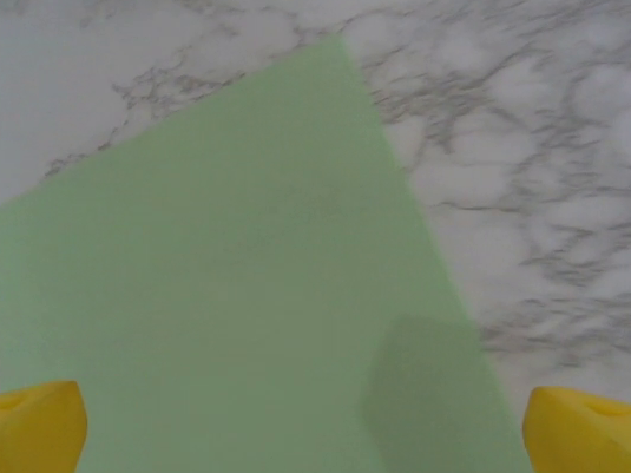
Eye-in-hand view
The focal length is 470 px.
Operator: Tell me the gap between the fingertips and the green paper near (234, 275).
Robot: 9.4 centimeters
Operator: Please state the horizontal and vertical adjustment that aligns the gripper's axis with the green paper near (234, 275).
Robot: 2.8 centimeters to the left, then 2.0 centimeters down
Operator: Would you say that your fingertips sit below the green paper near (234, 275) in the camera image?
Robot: yes
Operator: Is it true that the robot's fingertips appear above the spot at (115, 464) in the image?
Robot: yes
